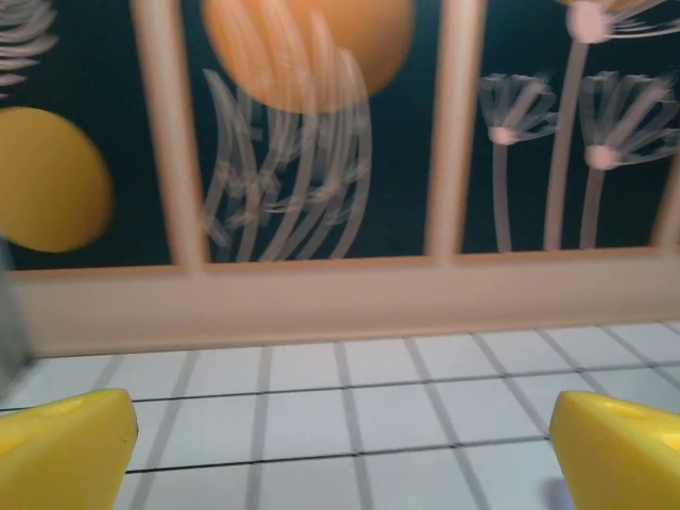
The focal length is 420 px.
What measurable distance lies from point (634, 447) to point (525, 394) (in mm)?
475

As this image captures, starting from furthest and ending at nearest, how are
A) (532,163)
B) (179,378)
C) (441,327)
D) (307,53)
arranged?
(441,327) → (532,163) → (179,378) → (307,53)

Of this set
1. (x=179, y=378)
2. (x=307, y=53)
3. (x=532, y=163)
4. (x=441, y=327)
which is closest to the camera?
(x=307, y=53)

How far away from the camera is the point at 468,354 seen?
0.569m

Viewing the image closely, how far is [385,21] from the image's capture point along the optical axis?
0.487 m

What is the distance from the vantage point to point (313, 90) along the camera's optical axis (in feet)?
1.669

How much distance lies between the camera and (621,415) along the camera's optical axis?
7.7 cm

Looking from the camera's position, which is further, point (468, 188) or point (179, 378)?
point (468, 188)

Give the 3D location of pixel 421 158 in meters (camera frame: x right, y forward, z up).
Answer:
(0.109, 0.550, 0.129)

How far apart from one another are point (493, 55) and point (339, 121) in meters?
0.204

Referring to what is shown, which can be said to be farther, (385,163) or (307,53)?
(385,163)

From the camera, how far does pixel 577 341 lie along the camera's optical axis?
1.949 ft

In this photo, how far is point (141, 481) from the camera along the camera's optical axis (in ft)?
1.267

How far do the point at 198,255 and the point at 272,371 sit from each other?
7.32 inches

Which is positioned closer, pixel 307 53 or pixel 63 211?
pixel 307 53

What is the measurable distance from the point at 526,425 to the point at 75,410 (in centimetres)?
47.2

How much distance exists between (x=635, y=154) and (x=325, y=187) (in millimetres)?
430

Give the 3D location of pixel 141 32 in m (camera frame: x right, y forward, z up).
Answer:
(-0.222, 0.470, 0.254)

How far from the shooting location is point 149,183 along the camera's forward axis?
1.745 ft

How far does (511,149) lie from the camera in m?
0.555

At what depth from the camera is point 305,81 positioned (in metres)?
0.504

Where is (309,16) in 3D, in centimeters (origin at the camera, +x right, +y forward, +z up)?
(-3.2, 47.9, 27.6)

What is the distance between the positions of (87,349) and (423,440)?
48.0cm
